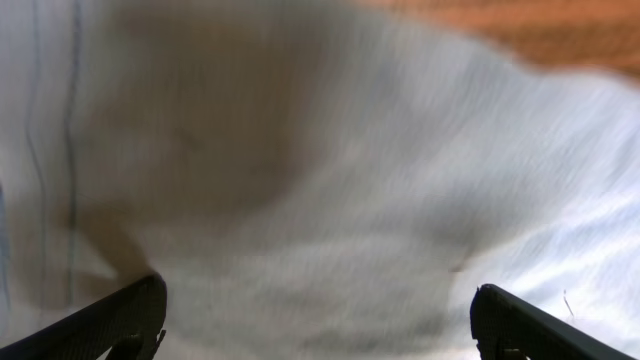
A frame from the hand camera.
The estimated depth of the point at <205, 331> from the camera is 10.4cm.
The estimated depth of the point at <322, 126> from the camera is 8.7cm.
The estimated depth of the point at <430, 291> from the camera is 10.9cm.
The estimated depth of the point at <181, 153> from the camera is 8.6cm.
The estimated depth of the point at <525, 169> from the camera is 9.7cm.
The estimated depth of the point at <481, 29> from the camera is 8.8cm.
